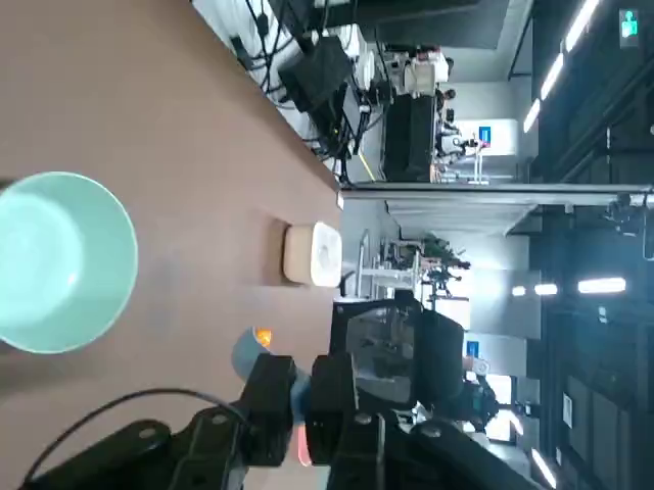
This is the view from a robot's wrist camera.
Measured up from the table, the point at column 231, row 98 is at 0 mm.
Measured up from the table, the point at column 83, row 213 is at 20 mm.
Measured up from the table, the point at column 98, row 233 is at 23 mm.
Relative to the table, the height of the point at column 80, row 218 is 16 mm.
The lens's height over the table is 289 mm.
